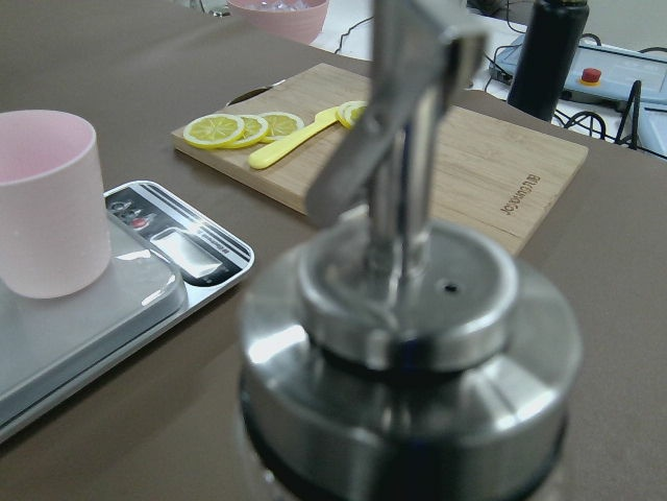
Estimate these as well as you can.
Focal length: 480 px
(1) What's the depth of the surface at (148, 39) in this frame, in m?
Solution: 0.700 m
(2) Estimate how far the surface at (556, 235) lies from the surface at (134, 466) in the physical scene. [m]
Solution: 0.337 m
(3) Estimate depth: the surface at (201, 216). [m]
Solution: 0.360 m
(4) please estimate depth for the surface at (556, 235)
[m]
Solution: 0.388 m
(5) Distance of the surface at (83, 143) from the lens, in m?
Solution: 0.258 m
